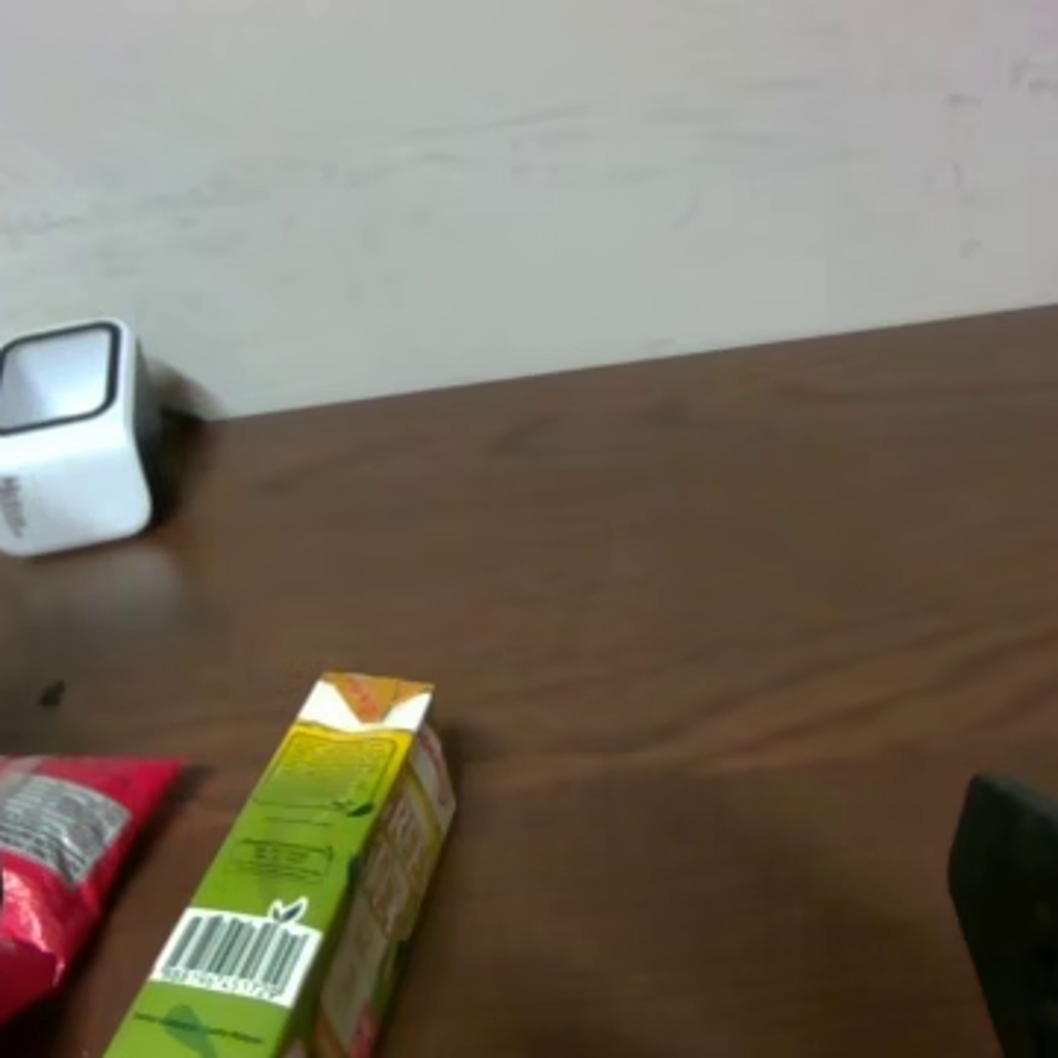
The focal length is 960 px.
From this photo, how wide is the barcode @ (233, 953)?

Around 1.8 cm.

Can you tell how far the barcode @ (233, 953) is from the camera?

Around 21.8 cm.

